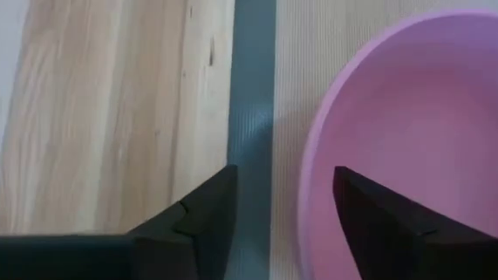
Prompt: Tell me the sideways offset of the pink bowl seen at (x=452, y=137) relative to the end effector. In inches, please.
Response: right by 3.4 in

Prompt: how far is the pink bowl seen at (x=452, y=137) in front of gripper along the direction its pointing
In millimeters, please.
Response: 36 mm

